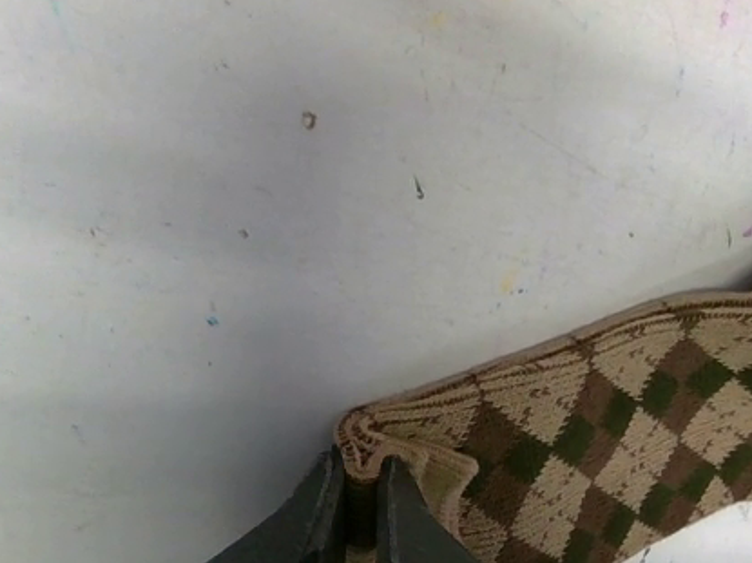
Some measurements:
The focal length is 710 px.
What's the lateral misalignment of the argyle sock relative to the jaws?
52 mm right
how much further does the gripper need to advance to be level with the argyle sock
23 mm
